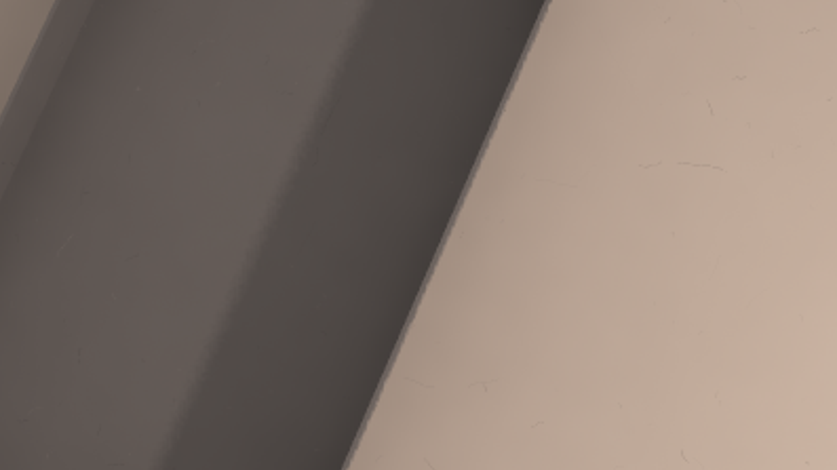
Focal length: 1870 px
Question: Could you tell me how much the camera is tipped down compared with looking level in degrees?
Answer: 83°

